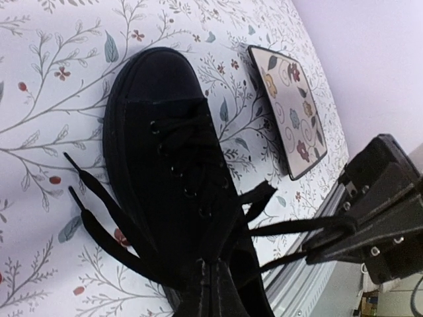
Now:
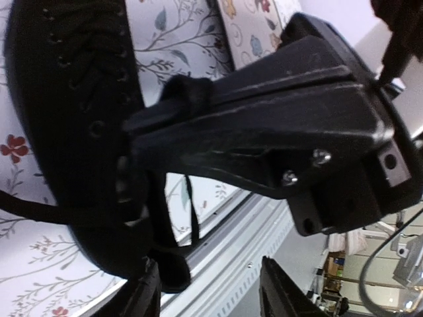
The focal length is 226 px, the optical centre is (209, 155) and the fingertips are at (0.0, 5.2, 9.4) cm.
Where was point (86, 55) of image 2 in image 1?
[199, 170]
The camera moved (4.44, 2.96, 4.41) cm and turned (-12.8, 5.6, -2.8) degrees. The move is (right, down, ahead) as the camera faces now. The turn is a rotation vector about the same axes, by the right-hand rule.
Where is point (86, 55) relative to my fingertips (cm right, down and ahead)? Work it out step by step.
Same point in image 1: (199, 170)
Lens distortion: too large to triangulate
Estimated depth ≈ 10.1 cm
Right of the camera ≈ -6.6 cm
Down from the camera ≈ -5.4 cm
Offset = (right, down, depth) - fingertips = (-6.6, -5.4, 10.1) - (0.0, 5.2, 9.4) = (-6.6, -10.6, 0.7) cm
Is that point where the fingertips would close? no
